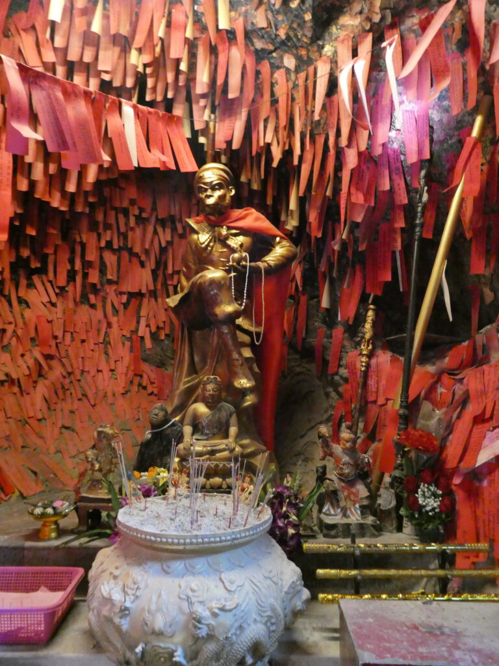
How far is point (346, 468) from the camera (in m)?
1.558
